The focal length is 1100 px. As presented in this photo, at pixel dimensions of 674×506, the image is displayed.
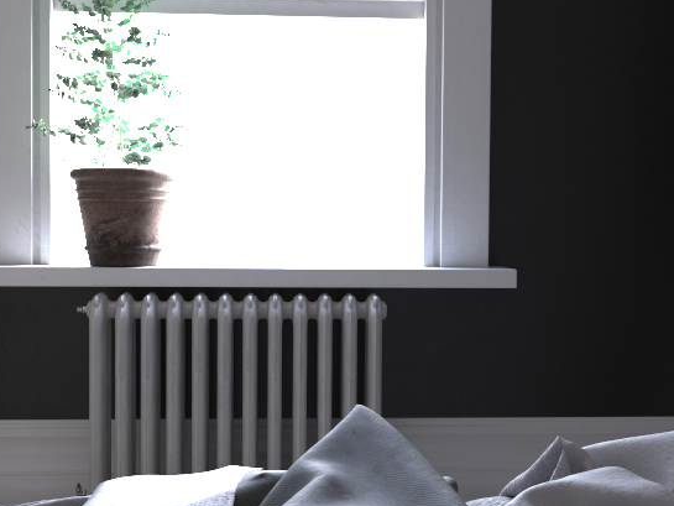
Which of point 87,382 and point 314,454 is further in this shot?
point 87,382

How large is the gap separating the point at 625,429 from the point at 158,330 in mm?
1821

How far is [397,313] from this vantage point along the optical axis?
165 inches

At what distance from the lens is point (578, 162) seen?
4.20 meters

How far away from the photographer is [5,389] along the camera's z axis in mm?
4129

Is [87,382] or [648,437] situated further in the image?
[87,382]

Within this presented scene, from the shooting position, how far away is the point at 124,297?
3.78m

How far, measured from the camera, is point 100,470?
12.4 feet

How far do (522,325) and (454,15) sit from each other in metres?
1.20

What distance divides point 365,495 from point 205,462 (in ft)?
8.74

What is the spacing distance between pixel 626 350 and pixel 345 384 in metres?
1.18

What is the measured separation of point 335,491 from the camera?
1.29 m

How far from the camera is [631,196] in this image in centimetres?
421

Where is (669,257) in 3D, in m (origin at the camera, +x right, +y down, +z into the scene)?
(1.29, 0.02, 4.22)

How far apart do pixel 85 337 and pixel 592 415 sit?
1.96m

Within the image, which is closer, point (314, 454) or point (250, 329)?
point (314, 454)

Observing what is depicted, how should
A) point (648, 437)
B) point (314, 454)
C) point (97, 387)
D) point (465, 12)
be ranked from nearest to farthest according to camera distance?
point (314, 454) < point (648, 437) < point (97, 387) < point (465, 12)

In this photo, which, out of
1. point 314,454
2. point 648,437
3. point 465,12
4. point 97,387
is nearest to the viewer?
point 314,454

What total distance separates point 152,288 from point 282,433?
0.73m

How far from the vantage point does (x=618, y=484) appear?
1391 millimetres

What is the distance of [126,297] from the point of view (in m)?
3.82

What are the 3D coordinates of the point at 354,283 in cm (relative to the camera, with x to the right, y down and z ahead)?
(6, 11, 388)

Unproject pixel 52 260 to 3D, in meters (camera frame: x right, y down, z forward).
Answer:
(-1.04, 0.03, 4.04)
